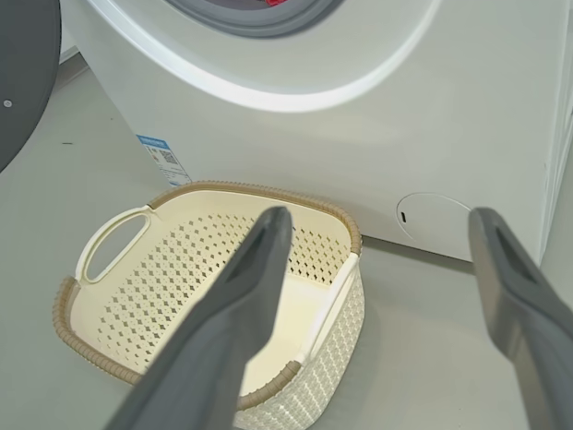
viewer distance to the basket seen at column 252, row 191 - 54.0 centimeters
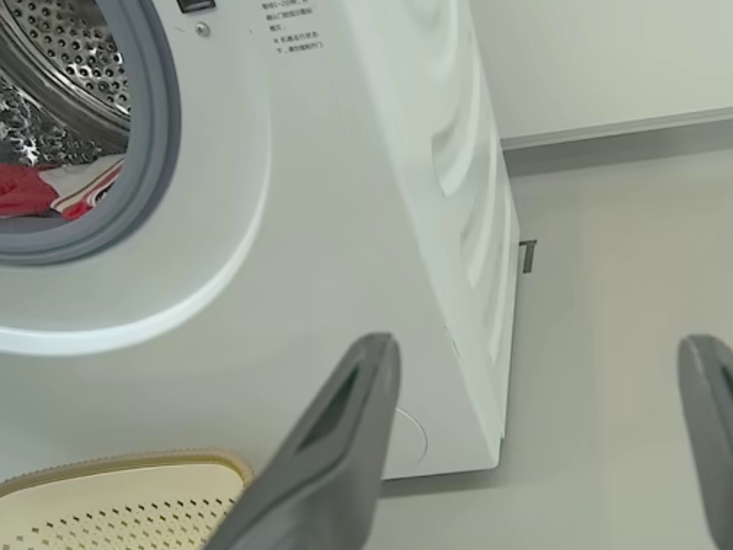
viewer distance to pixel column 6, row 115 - 69.1 centimeters
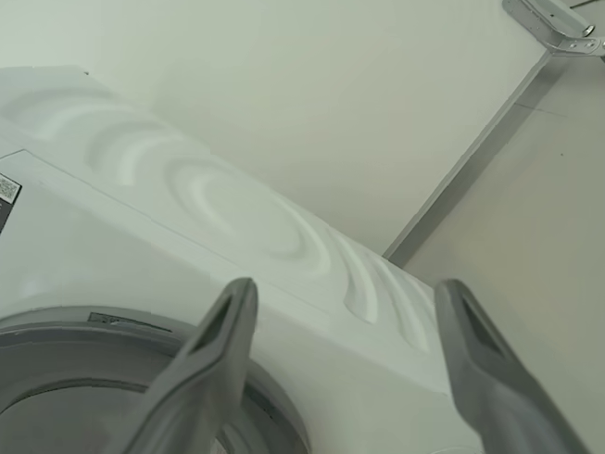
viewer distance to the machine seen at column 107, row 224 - 42.8 centimeters
